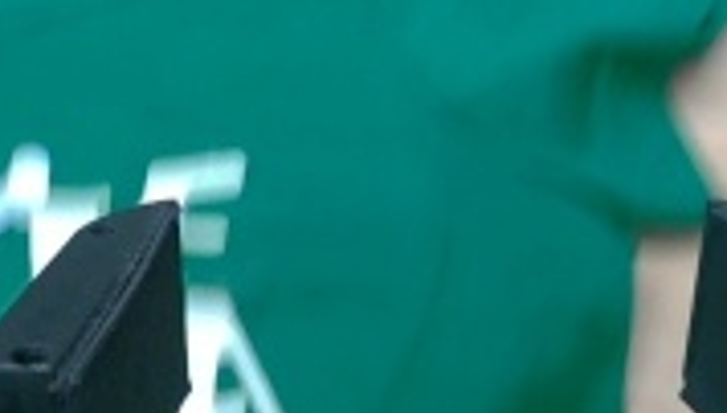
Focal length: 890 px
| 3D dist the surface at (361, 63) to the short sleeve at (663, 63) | 8.3 cm |
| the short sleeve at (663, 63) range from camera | 24.3 cm |
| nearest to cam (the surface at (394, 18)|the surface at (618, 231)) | the surface at (618, 231) |
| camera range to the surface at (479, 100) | 23.6 cm |
